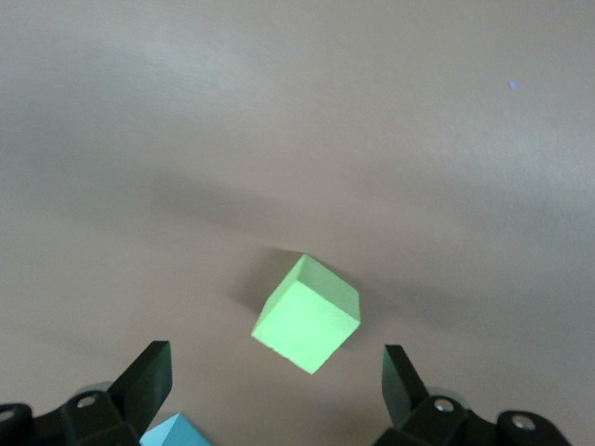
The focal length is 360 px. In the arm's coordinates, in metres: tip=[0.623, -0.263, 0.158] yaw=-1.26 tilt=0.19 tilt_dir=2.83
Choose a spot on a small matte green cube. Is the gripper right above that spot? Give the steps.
Small matte green cube: pixel (309, 316)
Going straight down, the gripper lands at: (303, 272)
Offset right in the image ≈ 0.005 m
Offset up in the image ≈ -0.030 m
Image right, in the arm's axes = (cos(yaw), sin(yaw)) = (cos(-1.26), sin(-1.26)) = (0.306, -0.952)
Image up, in the arm's axes = (-sin(yaw), cos(yaw)) = (0.952, 0.306)
Move = offset right · image right + offset up · image up = 0.005 · (0.306, -0.952) + (-0.030) · (0.952, 0.306) = (-0.027, -0.014) m
Goal = tip + move = (0.623, -0.263) + (-0.027, -0.014) = (0.596, -0.277) m
Length of the move = √((-0.027)² + (-0.014)²) = 0.030 m
Lined up (within 0.02 m)? 0.030 ≥ 0.02, so no
